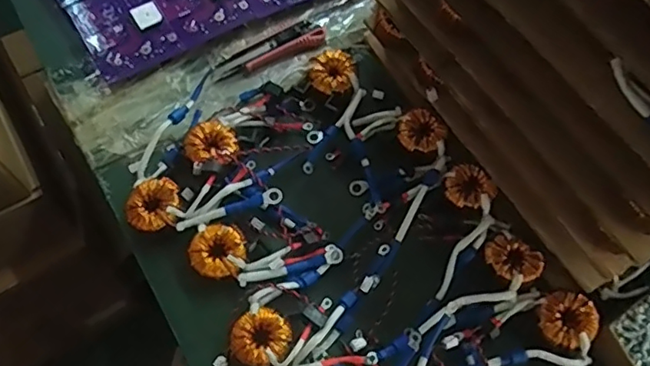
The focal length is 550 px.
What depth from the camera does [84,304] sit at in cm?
110.6

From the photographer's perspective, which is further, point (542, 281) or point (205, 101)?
point (205, 101)

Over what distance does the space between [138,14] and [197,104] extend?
0.139 metres

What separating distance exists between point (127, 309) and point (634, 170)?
3.422 feet

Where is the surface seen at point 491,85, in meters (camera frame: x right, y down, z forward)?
(0.161, -0.094, 0.535)

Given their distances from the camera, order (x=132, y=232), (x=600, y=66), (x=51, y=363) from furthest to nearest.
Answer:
1. (x=51, y=363)
2. (x=132, y=232)
3. (x=600, y=66)

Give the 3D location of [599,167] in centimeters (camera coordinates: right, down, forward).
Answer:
(24.0, -1.4, 48.4)

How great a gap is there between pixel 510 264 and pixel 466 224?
0.206 feet

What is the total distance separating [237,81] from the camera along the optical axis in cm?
68.8

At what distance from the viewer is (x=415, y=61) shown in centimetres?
63.1

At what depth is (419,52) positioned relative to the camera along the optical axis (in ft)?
1.998

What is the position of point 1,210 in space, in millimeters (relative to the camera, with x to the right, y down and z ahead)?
(-430, 36, 735)

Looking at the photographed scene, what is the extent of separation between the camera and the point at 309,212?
629 millimetres

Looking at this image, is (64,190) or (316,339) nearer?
(316,339)

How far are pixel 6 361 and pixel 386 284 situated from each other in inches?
33.86

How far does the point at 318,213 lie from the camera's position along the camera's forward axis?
2.066 feet

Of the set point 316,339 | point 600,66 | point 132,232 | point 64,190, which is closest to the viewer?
point 600,66

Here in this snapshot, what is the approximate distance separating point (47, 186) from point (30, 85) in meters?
0.497

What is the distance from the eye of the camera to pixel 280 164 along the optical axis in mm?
638

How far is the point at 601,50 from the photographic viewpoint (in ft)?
1.375

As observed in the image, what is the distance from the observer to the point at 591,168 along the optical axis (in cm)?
49.0

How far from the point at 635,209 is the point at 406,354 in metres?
0.241

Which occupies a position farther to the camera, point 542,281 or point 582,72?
point 542,281
